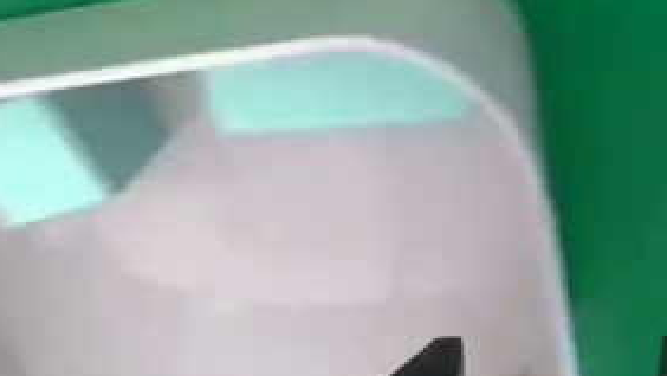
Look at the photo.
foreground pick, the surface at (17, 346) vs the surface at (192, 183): the surface at (192, 183)
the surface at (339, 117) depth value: 175mm
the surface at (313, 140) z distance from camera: 210mm
